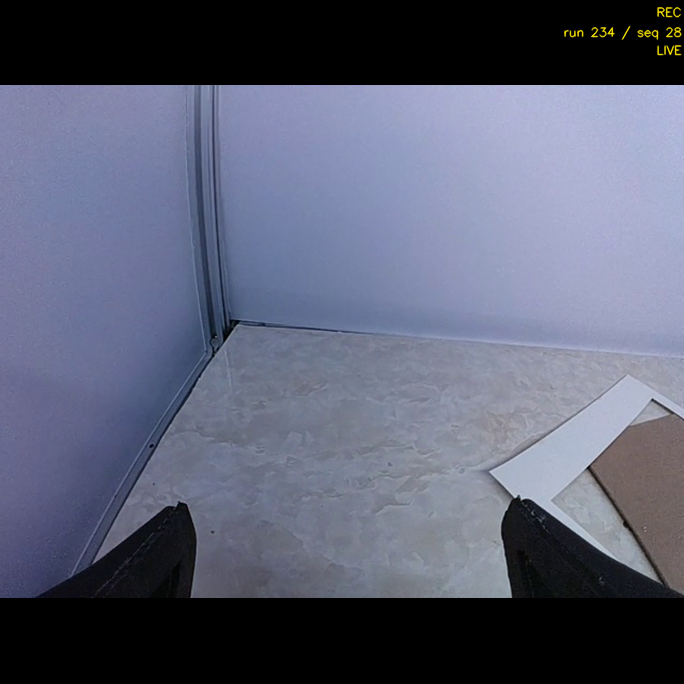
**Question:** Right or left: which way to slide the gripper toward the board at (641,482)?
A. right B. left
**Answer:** A

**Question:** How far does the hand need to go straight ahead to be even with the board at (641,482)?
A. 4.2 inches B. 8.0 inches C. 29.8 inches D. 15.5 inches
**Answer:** A

